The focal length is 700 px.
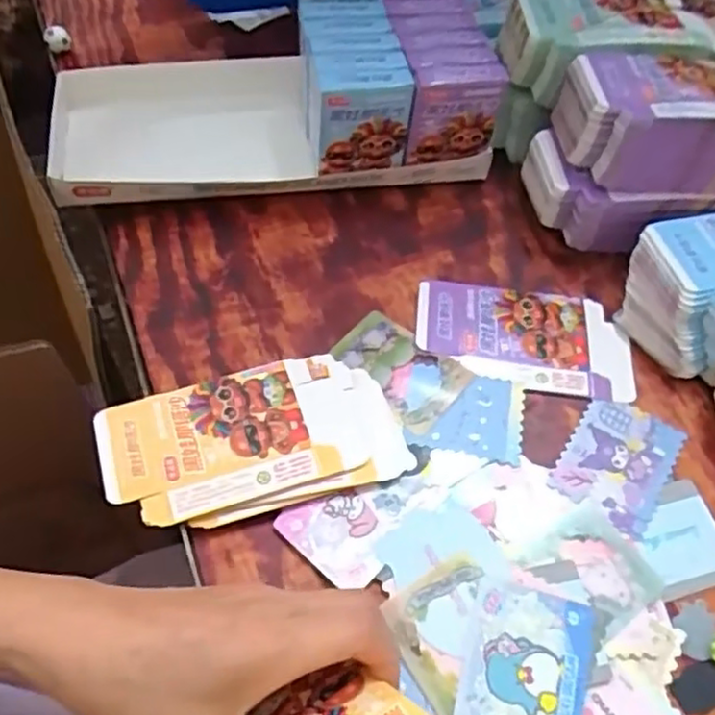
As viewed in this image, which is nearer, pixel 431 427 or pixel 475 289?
pixel 431 427

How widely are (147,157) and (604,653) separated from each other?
1.752 feet

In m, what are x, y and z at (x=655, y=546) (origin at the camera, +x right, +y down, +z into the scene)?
(0.175, 0.111, 0.410)

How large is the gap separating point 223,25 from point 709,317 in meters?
0.518

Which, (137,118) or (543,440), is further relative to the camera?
(137,118)

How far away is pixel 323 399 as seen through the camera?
0.439 meters

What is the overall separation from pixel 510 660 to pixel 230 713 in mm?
158

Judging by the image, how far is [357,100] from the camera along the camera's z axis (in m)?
0.486

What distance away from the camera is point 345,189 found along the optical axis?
22.00 inches

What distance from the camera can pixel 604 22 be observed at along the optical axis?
0.525m

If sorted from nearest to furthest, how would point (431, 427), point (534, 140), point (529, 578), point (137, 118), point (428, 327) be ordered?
point (529, 578) < point (431, 427) < point (428, 327) < point (534, 140) < point (137, 118)

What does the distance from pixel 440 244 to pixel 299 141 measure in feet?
0.583

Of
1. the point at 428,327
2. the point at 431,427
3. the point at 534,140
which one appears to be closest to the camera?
the point at 431,427

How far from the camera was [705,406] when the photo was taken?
0.468m

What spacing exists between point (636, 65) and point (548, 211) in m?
0.117

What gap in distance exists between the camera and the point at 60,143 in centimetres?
61.5

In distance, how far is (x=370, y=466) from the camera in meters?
0.417

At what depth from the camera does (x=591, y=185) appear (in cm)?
50.7

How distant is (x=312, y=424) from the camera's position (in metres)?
0.427

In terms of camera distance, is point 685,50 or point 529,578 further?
point 685,50

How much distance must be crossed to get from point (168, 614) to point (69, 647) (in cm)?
3.9

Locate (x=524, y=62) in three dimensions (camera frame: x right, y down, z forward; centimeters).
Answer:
(12.8, -22.7, 53.9)

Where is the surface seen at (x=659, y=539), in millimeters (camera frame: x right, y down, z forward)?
(178, 107, 413)
